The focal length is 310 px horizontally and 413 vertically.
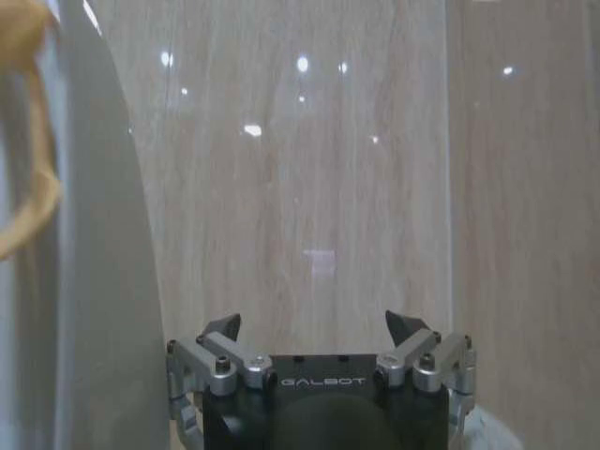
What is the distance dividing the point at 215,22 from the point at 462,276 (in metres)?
0.536

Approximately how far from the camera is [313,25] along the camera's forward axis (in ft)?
1.804

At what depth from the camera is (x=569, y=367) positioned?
0.296 metres

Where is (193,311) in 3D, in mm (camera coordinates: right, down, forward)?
(-173, 97, 477)

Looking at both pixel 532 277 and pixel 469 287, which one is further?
pixel 469 287

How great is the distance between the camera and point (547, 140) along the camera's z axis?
1.085 ft

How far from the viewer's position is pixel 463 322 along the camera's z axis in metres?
0.459

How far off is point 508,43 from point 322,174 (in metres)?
0.287

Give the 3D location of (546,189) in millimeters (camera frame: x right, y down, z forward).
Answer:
(265, -33, 329)

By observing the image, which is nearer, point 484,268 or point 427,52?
point 484,268

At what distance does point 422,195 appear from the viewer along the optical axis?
495mm

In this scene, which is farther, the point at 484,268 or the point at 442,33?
the point at 442,33

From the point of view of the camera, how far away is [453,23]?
544mm

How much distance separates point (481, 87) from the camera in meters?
0.461

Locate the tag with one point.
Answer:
(34,187)

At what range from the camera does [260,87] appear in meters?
0.532

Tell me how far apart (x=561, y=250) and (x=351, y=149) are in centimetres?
29.8

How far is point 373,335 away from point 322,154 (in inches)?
9.17
